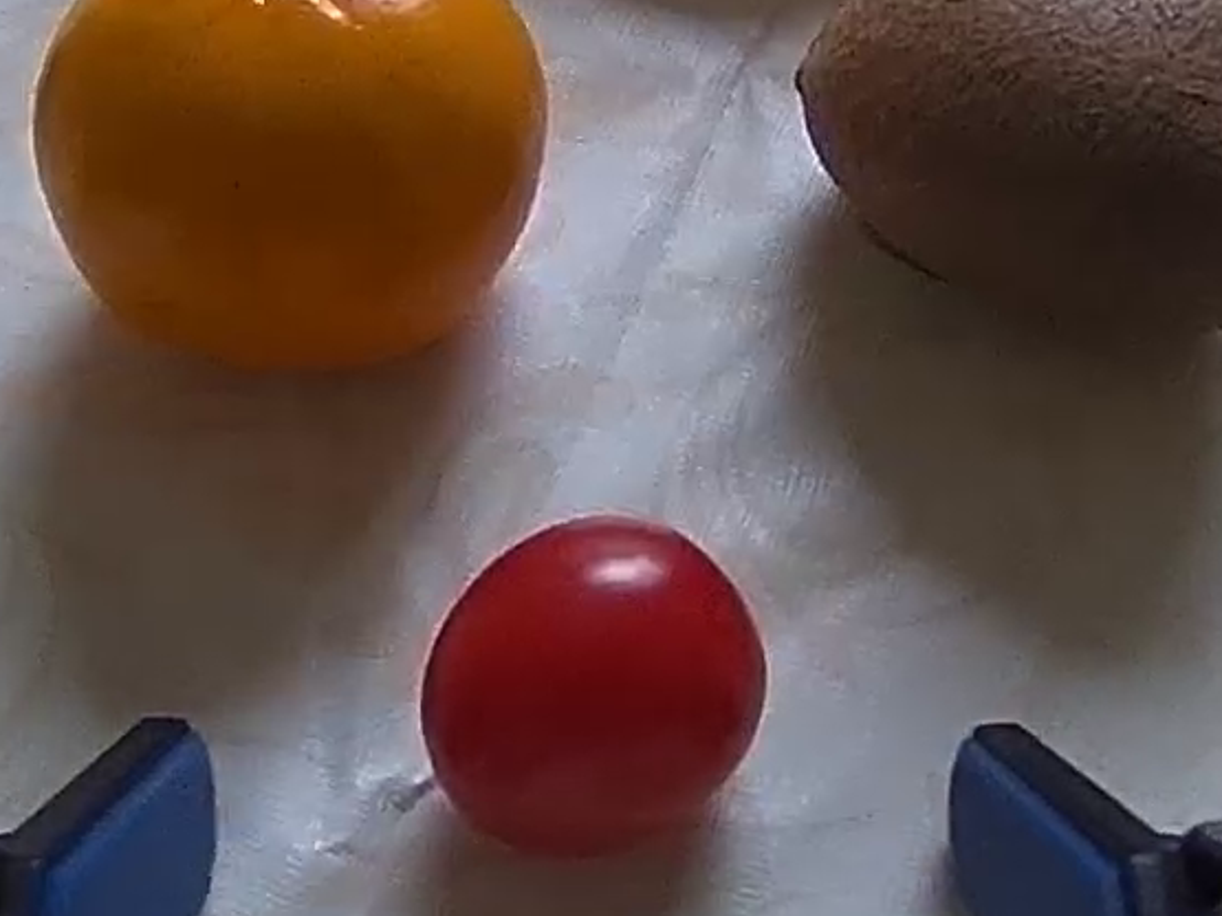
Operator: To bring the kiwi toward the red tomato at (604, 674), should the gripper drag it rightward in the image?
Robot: No.
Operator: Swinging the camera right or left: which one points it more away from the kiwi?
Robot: Left.
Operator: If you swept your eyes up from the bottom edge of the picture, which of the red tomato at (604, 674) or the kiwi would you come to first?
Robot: The red tomato.
